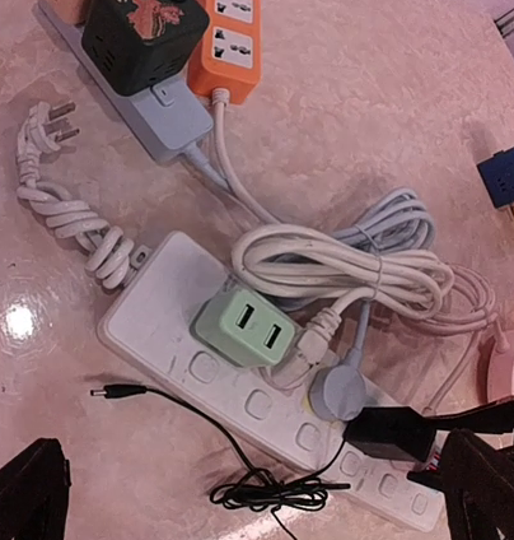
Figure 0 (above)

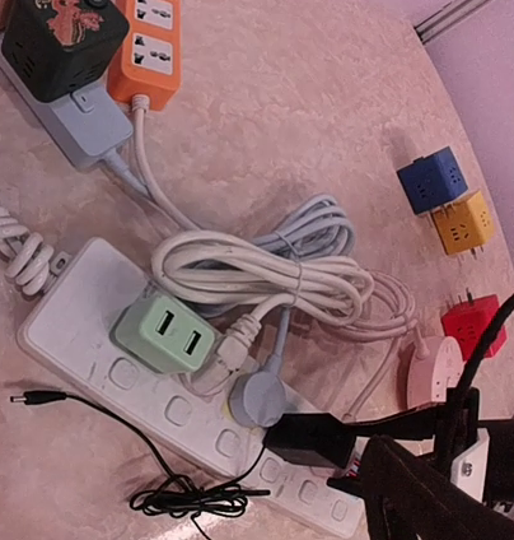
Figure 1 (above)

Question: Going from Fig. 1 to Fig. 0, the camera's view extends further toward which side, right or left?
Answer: left

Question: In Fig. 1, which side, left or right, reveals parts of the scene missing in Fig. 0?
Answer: right

